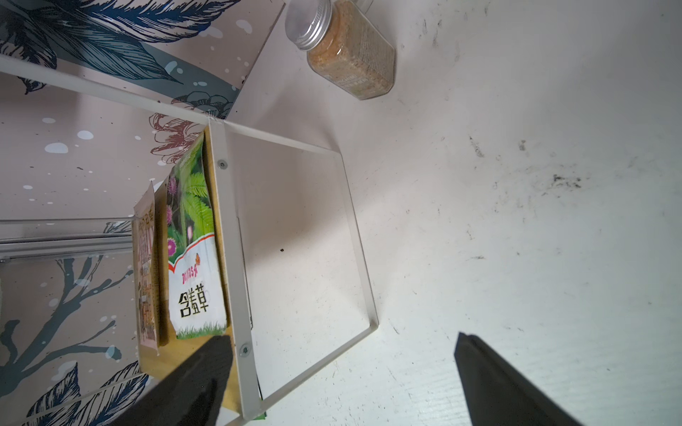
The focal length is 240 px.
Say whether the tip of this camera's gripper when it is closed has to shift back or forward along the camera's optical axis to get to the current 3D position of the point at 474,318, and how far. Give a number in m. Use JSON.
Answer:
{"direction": "forward", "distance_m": 0.119}

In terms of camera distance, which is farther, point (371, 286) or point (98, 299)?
point (98, 299)

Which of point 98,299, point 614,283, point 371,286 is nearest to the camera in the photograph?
point 614,283

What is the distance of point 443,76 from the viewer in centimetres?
23.3

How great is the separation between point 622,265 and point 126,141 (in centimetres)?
79.1

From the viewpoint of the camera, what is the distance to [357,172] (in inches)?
11.71

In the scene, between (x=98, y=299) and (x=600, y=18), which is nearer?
(x=600, y=18)

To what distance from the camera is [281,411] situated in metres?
0.388

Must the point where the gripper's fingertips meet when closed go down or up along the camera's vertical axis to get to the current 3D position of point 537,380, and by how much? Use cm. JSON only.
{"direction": "down", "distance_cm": 7.3}

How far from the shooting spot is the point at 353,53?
20.9cm

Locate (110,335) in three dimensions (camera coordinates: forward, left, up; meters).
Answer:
(0.667, 0.648, -0.325)

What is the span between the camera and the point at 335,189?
1.048 ft

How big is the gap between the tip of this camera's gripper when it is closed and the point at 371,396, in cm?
24.3

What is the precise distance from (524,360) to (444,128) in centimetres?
19.6

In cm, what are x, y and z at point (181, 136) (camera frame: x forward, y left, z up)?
(57.3, 38.6, 16.7)

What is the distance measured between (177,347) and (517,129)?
0.354 meters

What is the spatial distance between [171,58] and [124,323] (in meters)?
0.703

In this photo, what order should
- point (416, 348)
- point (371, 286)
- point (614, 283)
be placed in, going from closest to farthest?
1. point (614, 283)
2. point (416, 348)
3. point (371, 286)

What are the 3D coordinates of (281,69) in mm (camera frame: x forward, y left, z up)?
(395, 100, 217)

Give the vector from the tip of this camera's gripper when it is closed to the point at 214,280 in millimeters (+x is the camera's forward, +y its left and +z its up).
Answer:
(79, 94, 3)

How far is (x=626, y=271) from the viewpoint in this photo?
0.519 ft

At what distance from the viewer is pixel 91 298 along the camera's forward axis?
675 millimetres

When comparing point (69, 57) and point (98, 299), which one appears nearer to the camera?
point (69, 57)

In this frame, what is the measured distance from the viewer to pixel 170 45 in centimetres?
42.7

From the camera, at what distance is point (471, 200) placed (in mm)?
217

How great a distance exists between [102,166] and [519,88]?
79.7 cm

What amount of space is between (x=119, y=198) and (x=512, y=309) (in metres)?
0.881
